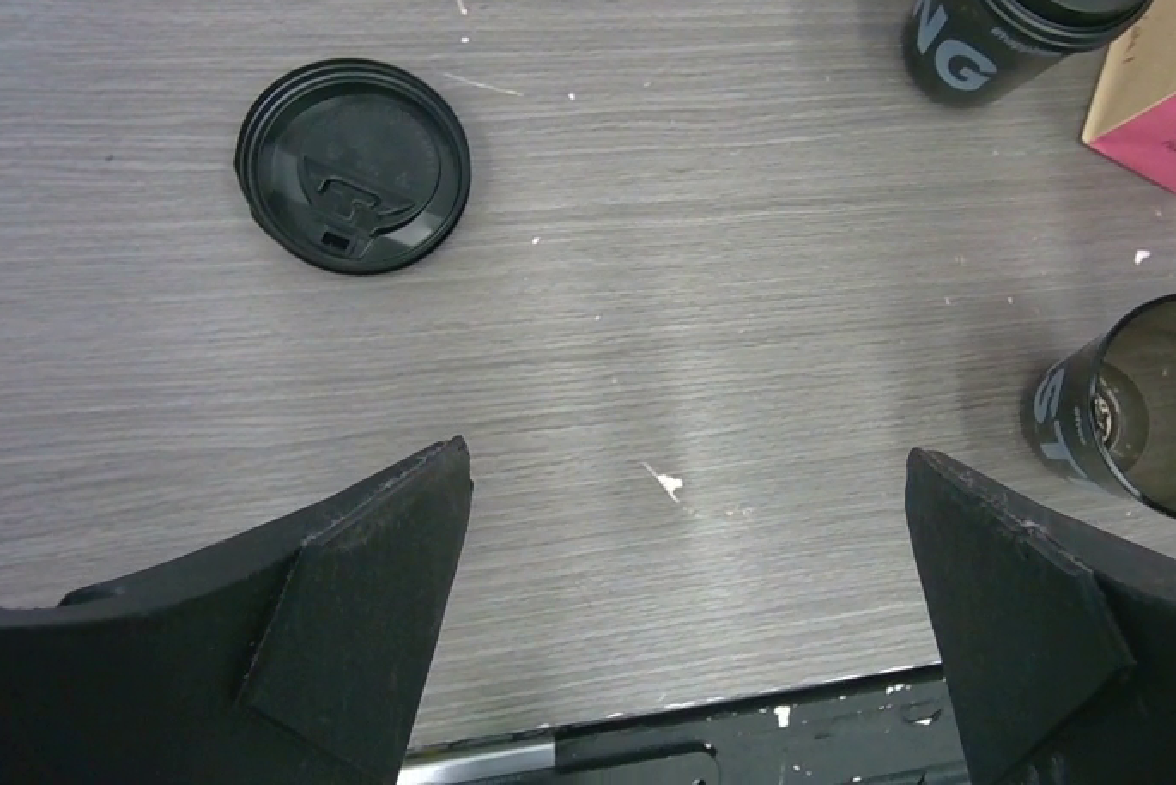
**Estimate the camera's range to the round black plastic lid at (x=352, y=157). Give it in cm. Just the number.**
32.4

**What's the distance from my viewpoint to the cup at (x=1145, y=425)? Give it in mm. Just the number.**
327

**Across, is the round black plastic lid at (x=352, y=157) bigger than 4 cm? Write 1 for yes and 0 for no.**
1

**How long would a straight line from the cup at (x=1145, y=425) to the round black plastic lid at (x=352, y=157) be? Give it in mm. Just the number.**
370

